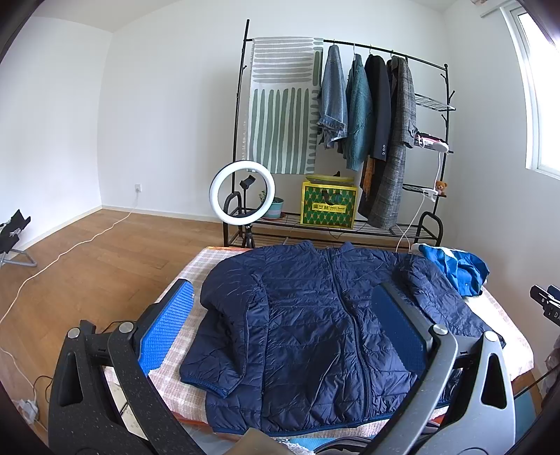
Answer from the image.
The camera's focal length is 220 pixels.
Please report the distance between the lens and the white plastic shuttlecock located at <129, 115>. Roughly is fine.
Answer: white plastic shuttlecock not found
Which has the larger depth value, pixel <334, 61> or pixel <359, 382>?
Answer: pixel <334, 61>
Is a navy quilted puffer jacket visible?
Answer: yes
